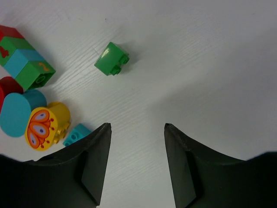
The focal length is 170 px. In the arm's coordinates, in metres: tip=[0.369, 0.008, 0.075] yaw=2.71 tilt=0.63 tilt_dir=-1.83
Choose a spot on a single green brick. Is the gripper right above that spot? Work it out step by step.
Single green brick: pixel (111, 58)
Going straight down, the gripper lands at: (145, 106)
Offset right in the image ≈ -0.033 m
Offset up in the image ≈ 0.060 m
Image right, in the arm's axes = (cos(yaw), sin(yaw)) = (cos(2.71), sin(2.71)) = (-0.908, 0.418)
Image up, in the arm's axes = (-sin(yaw), cos(yaw)) = (-0.418, -0.908)
Move = offset right × image right + offset up × image up = -0.033 × (-0.908, 0.418) + 0.060 × (-0.418, -0.908) = (0.005, -0.068) m
Goal = tip + move = (0.369, 0.008) + (0.005, -0.068) = (0.374, -0.060) m
Length of the move = √(0.005² + (-0.068)²) = 0.068 m
Lined up (within 0.02 m)? 0.068 ≥ 0.02, so no
